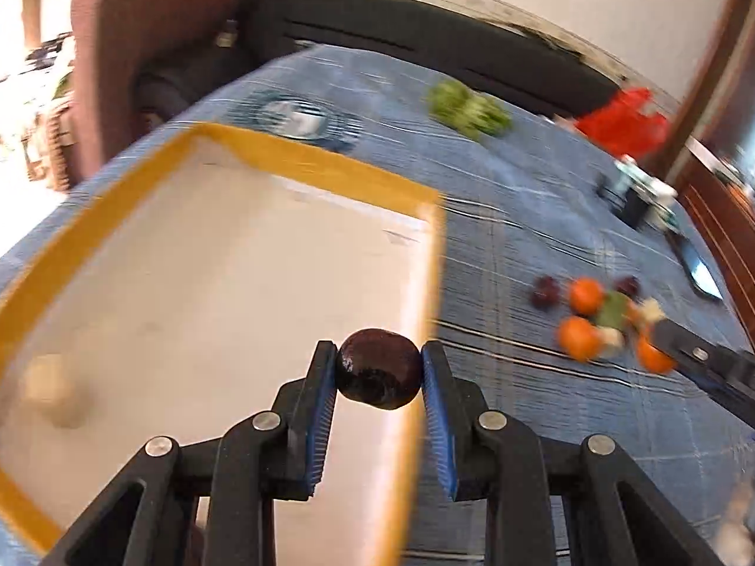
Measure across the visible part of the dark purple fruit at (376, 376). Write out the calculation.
Physical span ≈ 2.4 cm
Opposite edges: (369, 404), (390, 331)
Apparent span = √((390 − 369)² + (404 − 331)²) = 76 px
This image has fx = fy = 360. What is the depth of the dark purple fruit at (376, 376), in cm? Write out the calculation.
Depth = focal length × physical span ÷ apparent span = 360 × 2.4 ÷ 76 = 11.4 cm
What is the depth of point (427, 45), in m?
1.30
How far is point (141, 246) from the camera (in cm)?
21.5
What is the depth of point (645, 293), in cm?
32.8
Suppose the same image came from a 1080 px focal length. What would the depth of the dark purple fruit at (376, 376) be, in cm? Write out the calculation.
Depth = focal length × physical span ÷ apparent span = 1080 × 2.4 ÷ 76 = 34.1 cm
